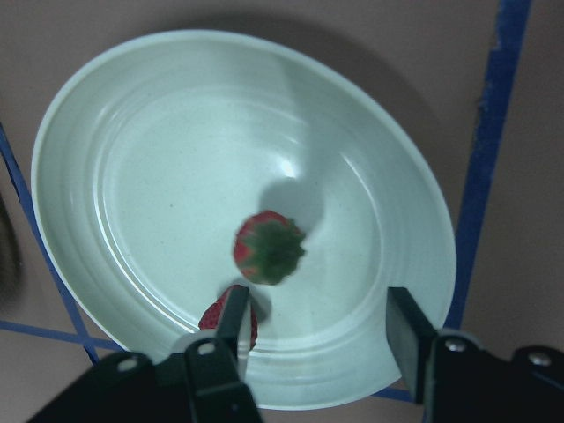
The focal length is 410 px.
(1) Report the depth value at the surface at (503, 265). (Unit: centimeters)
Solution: 18.5cm
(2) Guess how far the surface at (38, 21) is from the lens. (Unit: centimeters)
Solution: 18.2cm
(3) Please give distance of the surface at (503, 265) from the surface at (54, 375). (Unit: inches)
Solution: 13.3in
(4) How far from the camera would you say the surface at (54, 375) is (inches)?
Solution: 13.0in
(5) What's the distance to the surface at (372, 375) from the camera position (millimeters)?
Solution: 209mm
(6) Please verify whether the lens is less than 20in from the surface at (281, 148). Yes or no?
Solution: Yes
